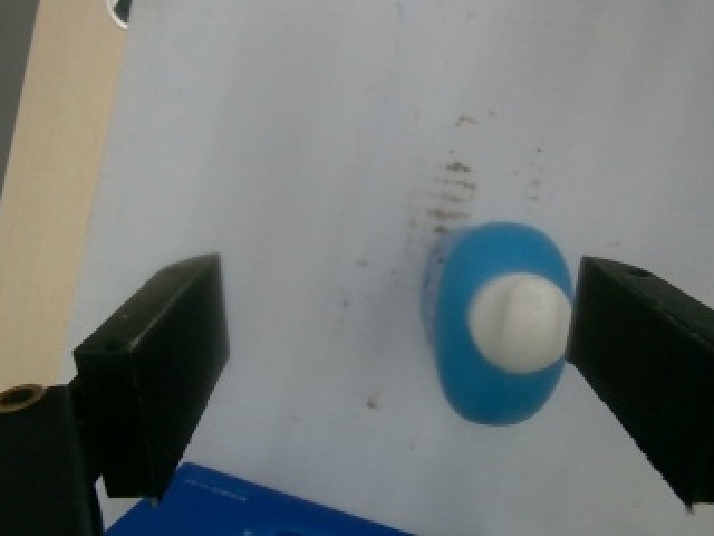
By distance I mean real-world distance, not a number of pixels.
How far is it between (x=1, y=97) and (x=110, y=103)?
95.1 centimetres

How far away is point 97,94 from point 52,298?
0.168m

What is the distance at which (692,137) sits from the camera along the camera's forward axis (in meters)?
0.327

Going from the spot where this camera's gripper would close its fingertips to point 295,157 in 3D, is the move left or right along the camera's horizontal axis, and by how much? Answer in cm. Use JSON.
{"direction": "left", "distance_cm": 5.3}

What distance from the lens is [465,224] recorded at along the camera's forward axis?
341 millimetres

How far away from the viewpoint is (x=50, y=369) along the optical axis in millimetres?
385

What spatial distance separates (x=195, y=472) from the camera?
35.3 centimetres

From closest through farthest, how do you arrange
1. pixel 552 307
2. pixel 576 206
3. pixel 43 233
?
pixel 552 307 < pixel 576 206 < pixel 43 233

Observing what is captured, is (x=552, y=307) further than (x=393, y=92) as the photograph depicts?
No

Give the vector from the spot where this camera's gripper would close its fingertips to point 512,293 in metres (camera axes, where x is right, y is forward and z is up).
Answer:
(0.040, 0.040, -0.002)

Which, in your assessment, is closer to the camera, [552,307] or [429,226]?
[552,307]

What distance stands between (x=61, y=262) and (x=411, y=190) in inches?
11.24

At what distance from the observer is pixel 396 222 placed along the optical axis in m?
0.345

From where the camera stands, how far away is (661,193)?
329 mm

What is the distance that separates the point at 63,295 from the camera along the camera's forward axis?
384 millimetres

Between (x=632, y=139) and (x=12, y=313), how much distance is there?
0.490m

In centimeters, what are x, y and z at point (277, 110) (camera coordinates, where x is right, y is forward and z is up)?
(-5.8, 35.1, 11.5)

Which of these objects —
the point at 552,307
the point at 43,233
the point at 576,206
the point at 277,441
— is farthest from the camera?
the point at 43,233

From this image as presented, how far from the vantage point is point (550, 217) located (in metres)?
0.336

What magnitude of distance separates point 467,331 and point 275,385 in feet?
0.726

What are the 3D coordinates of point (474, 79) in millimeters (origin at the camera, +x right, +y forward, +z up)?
(82, 339, 132)

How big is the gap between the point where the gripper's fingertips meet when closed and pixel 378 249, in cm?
23.5

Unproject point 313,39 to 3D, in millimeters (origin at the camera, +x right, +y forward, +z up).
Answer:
(-31, 348, 166)

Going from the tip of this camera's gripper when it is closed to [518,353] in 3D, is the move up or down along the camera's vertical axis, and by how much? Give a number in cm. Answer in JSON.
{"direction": "down", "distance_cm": 2.1}

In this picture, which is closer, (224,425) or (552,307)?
(552,307)

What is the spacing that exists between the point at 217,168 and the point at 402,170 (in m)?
0.136

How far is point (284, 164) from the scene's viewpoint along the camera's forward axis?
0.351m
